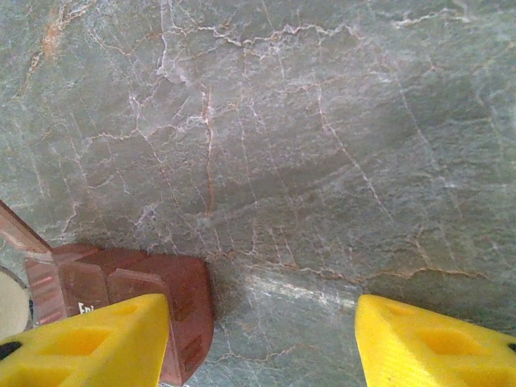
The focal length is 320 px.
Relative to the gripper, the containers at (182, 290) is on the left.
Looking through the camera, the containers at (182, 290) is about ten centimetres away.
